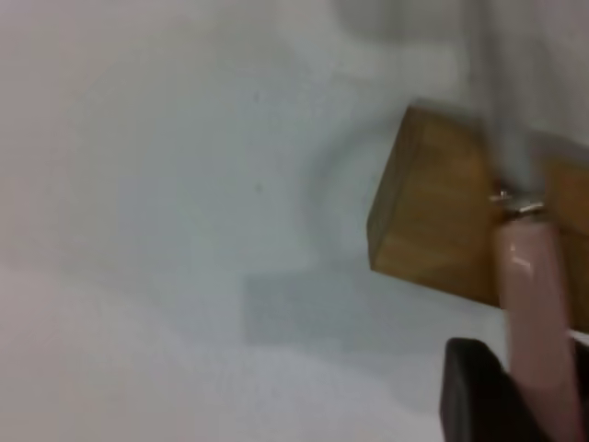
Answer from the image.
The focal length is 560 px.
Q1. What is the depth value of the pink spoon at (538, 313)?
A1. 105 mm

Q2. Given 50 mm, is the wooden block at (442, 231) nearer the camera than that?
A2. no

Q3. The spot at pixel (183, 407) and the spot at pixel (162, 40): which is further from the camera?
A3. the spot at pixel (183, 407)

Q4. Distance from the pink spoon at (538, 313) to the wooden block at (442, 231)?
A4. 24 mm

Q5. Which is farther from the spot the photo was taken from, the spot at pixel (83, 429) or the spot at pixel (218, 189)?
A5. the spot at pixel (83, 429)

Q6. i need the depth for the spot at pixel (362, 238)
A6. 152 mm

